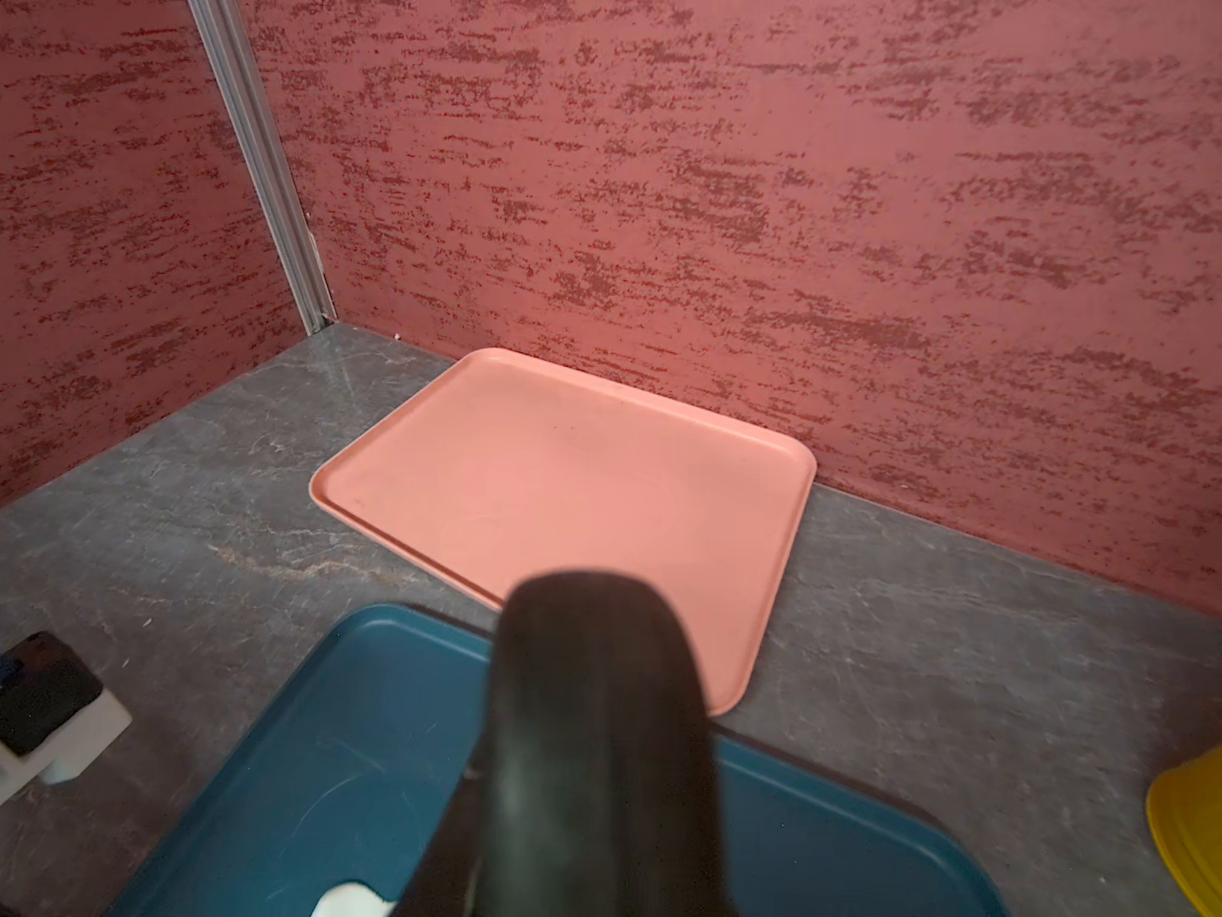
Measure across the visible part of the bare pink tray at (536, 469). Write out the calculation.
Physical size ~ 38.2 cm
Edge pixels: (401, 406), (776, 588)
Size in pixels = sqrt((776 - 401)**2 + (588 - 406)**2) = 417 px
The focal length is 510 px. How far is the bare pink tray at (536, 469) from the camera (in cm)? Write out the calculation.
Distance = focal length * physical size / size in pixels = 510 * 38.2 / 417 = 46.7 cm
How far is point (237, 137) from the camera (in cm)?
60.3
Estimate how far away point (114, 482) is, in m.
0.48
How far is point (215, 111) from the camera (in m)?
0.58
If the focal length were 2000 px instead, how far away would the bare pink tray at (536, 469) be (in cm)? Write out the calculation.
Distance = focal length * physical size / size in pixels = 2000 * 38.2 / 417 = 183.2 cm
